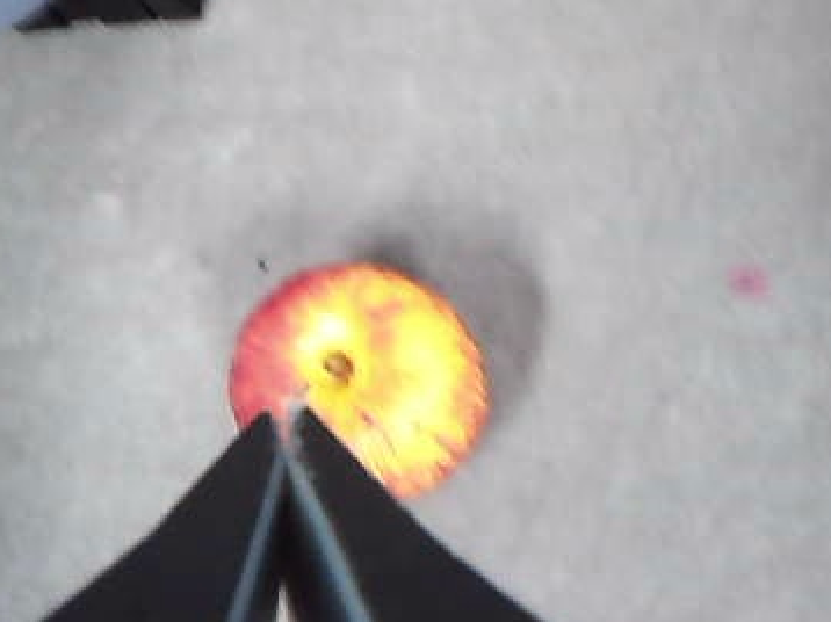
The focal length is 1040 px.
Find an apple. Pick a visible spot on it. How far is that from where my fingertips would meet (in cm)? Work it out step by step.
Where the fingertips would meet: at (289, 437), depth ~ 13.4 cm
Apple: at (351, 342), depth ~ 29.9 cm
Forward = object depth - fingertip depth = 29.9 - 13.4 = 16.5 cm
Right of the fingertips ~ 1.8 cm
Down from the fingertips ~ 0.5 cm
Straight-line distance = sqrt(forward**2 + right**2 + down**2) = sqrt(16.5**2 + 1.8**2 + 0.5**2) = 16.6 cm
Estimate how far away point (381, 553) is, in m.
0.093
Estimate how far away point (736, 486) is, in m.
0.312
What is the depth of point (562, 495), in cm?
33.0
